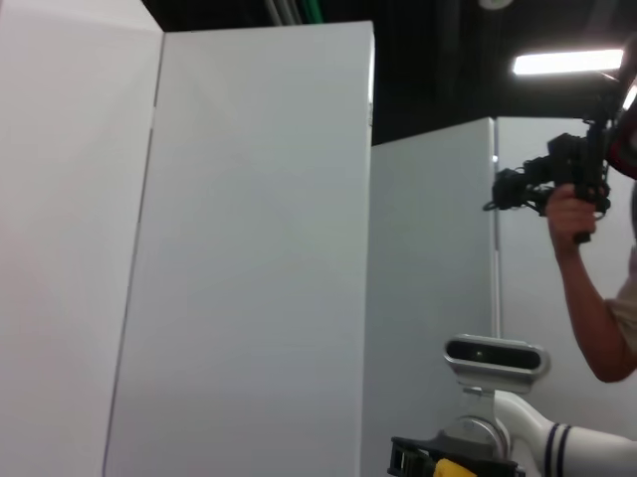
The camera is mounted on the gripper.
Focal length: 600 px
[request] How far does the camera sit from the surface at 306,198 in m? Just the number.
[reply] 1.003
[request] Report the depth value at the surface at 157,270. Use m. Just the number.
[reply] 0.997
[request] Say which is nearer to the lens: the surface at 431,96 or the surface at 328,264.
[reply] surface at 328,264
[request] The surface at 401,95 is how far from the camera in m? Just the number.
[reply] 4.859
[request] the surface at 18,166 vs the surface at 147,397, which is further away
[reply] surface at 147,397
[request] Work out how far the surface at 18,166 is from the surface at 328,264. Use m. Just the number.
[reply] 0.463
